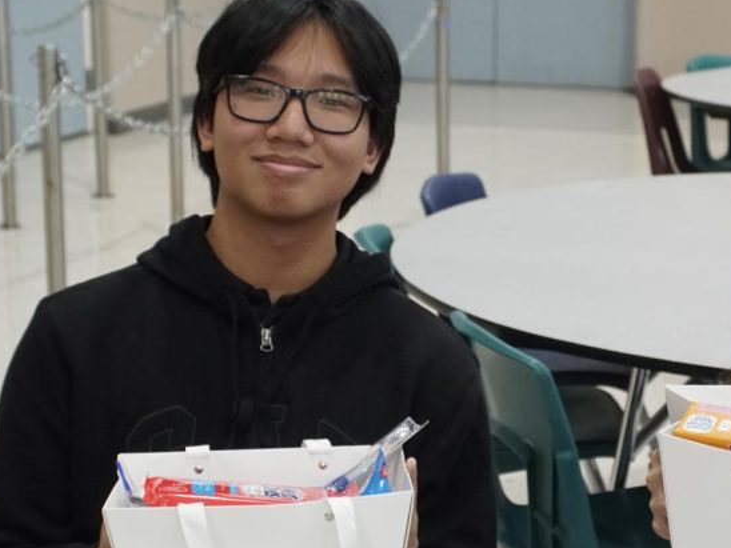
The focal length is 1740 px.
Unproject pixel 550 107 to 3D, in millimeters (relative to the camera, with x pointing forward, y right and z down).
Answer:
(10367, 1099, -992)

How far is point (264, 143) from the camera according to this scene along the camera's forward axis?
1.74 m

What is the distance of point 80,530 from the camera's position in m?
1.74

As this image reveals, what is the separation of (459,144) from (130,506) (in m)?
7.83

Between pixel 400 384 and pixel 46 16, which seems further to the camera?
pixel 46 16

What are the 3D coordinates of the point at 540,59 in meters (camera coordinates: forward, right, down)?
(11.18, 1.13, -1.38)

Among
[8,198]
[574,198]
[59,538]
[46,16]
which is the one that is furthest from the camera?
[46,16]

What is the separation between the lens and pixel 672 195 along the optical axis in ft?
12.0

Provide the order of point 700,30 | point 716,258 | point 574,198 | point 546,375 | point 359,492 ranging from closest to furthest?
point 359,492, point 546,375, point 716,258, point 574,198, point 700,30

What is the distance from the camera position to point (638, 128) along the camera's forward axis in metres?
9.64

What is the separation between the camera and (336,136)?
175 centimetres

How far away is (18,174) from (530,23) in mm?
4088

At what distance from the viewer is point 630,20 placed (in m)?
10.9

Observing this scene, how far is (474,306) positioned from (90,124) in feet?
22.3

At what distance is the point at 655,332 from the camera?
8.05ft

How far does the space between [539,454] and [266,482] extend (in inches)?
45.4

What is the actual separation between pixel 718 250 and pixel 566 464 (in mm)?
836

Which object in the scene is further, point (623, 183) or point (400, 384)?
point (623, 183)

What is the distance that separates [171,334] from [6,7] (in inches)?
214

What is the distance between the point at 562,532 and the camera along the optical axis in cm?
244

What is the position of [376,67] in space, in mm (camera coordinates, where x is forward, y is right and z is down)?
(1768, 12, -208)

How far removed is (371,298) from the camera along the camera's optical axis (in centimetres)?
180

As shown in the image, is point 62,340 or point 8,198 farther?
point 8,198
